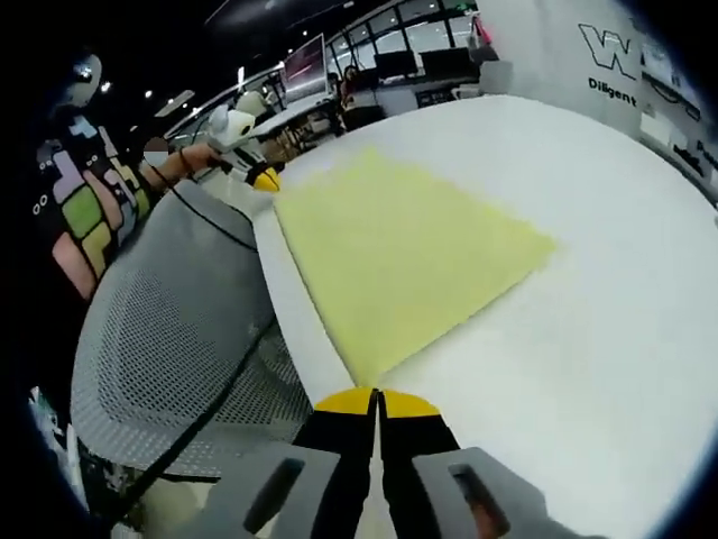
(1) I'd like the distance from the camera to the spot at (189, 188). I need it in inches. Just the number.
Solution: 11.0
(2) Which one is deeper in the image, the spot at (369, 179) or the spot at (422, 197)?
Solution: spot at (369, 179)
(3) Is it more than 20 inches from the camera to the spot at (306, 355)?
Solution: No
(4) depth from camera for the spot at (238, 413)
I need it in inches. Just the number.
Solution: 5.4
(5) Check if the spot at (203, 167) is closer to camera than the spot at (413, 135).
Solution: Yes
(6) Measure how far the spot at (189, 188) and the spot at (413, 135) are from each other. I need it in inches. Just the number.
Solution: 17.6
